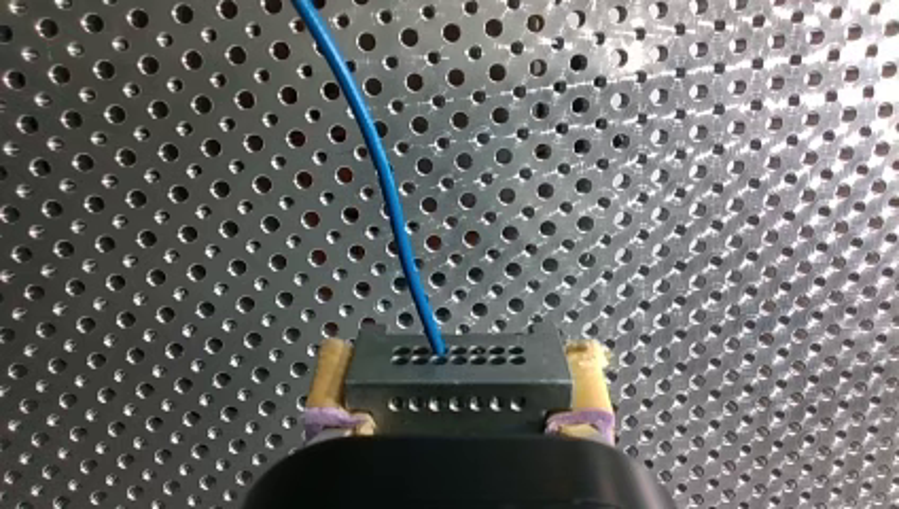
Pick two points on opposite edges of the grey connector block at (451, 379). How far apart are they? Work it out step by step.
Real size ≈ 3.5 cm
Opposite edges: (346, 379), (569, 379)
Size in pixels = 569 − 346 = 223 px
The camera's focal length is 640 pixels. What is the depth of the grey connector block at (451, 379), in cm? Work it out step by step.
Depth = focal length × real size ÷ size in pixels = 640 × 3.5 ÷ 223 = 10.0 cm
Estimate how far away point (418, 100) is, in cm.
29.8
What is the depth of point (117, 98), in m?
0.29
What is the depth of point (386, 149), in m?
0.30
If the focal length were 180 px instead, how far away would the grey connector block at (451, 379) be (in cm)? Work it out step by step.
Depth = focal length × real size ÷ size in pixels = 180 × 3.5 ÷ 223 = 2.8 cm
